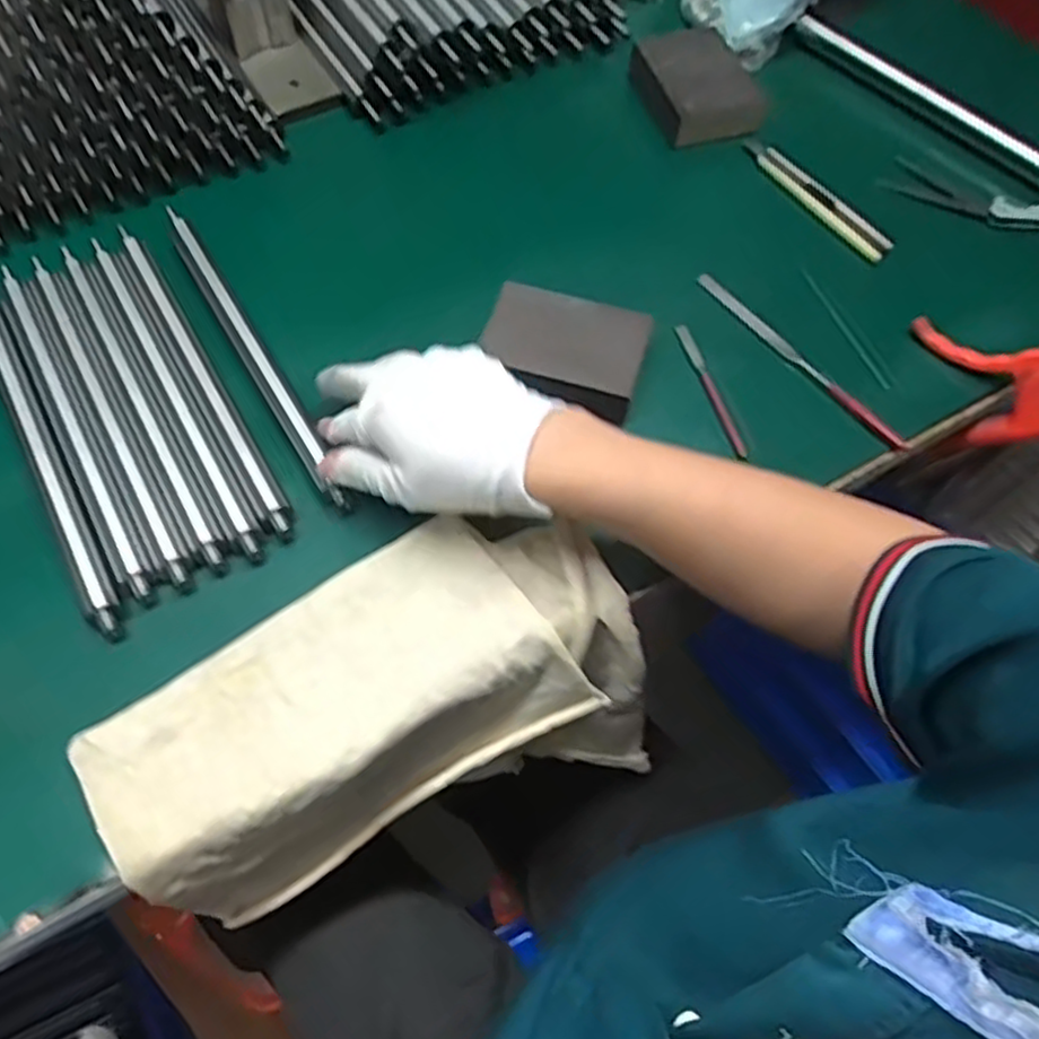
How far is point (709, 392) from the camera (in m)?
0.499
